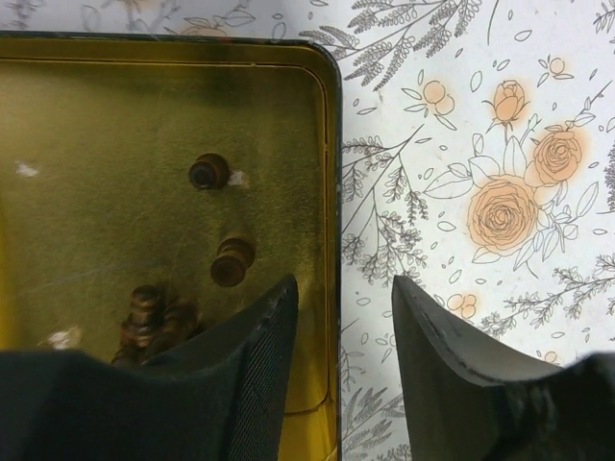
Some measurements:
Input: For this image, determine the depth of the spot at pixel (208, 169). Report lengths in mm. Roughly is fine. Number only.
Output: 179
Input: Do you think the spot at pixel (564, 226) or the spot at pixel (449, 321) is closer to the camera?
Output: spot at pixel (449, 321)
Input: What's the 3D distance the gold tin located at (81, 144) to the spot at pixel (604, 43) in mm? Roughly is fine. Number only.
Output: 248
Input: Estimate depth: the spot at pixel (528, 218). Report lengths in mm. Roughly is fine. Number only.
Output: 207
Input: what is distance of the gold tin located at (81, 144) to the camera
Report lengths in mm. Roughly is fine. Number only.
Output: 184
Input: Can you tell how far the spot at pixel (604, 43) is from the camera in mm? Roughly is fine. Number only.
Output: 191
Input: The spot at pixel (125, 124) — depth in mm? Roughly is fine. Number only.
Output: 183
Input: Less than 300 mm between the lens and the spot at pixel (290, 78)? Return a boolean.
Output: true
